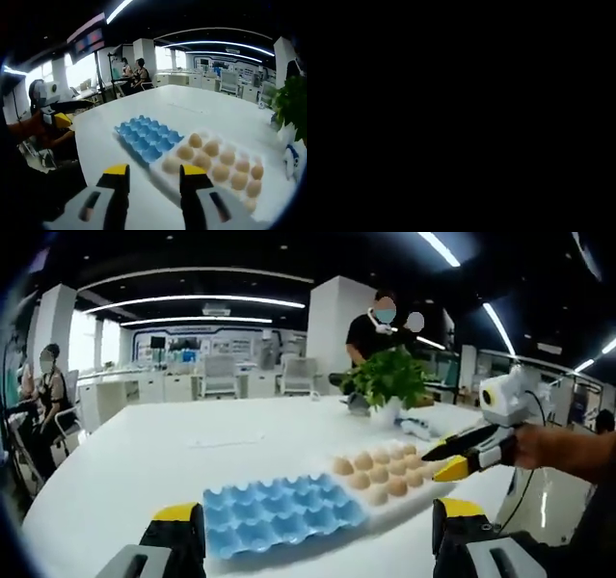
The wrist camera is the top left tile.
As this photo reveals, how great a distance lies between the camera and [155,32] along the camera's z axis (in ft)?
10.543

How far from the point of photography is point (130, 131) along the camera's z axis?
0.359 meters

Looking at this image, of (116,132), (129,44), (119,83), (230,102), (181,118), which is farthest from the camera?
(129,44)

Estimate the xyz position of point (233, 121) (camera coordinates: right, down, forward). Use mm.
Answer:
(400, 13, 400)

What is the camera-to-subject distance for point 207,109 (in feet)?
1.767

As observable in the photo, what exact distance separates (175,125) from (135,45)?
4.916 m

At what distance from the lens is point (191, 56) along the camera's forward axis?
5.990 m

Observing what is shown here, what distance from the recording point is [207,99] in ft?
2.278

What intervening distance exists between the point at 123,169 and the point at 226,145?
28.8 centimetres

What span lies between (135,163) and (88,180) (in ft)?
0.504

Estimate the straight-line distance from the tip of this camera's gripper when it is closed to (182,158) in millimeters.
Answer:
120

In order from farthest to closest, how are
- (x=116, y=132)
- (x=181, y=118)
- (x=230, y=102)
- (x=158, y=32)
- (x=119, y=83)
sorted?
1. (x=158, y=32)
2. (x=119, y=83)
3. (x=230, y=102)
4. (x=181, y=118)
5. (x=116, y=132)

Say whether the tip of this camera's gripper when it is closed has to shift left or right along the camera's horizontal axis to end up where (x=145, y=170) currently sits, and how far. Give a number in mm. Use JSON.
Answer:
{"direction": "left", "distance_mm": 37}

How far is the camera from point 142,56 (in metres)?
3.834

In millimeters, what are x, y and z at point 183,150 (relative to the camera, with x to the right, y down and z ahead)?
(70, 80, 237)

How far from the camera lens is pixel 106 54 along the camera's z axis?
3662mm

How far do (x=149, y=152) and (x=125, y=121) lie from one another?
0.882ft

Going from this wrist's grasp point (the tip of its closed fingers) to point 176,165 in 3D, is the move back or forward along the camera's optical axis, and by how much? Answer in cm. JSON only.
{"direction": "forward", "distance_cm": 8.3}

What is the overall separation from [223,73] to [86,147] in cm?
278.1

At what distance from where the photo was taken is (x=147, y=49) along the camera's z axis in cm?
382.1

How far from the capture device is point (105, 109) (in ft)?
2.194

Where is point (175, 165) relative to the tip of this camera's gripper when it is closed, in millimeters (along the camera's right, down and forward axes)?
(36, 54, 83)

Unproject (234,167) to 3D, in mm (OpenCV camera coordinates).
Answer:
(191, 118, 164)

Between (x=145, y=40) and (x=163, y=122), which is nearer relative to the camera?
(x=163, y=122)

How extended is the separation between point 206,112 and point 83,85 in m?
3.346

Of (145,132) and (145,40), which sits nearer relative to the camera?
(145,132)

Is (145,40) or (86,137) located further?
(145,40)
